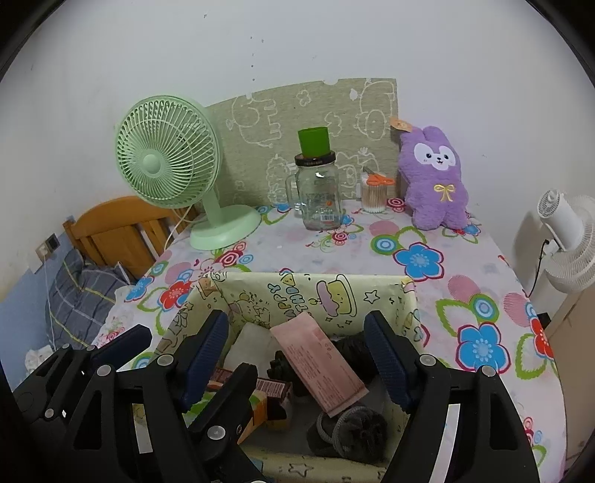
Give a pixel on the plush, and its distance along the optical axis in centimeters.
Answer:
(437, 178), 33.9 centimeters

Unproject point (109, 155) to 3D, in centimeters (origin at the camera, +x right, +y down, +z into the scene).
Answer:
(-62.2, -33.1, 52.4)

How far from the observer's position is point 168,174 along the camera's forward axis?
0.311m

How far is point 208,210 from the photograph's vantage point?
0.466 metres

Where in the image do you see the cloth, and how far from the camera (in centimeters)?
(420, 260), 31.6 centimeters

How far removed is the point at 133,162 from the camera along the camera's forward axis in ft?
0.985

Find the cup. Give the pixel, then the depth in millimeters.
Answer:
(313, 142), 343 millimeters

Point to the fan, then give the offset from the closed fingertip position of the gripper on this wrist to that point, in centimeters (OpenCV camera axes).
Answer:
[167,152], offset (-19.8, -19.4, 15.8)

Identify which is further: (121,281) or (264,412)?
(121,281)

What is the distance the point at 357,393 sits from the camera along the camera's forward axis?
150 millimetres

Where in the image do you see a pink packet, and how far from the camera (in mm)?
(319, 362), 167 mm

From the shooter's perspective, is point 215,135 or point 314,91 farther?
point 314,91

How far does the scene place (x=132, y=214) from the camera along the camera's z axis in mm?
626

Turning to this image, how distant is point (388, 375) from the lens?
77 millimetres

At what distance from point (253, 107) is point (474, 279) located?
1.758 feet

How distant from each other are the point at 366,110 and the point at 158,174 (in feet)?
1.373

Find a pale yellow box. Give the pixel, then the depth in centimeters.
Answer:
(327, 297), 19.3 centimeters

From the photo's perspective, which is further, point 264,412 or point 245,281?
point 245,281

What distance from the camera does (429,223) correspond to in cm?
36.1

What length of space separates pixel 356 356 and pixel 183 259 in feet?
1.303

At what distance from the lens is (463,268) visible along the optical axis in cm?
28.2

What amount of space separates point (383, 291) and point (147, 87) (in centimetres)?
70.4

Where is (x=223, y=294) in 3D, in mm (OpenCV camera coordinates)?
(-74, 41, 226)
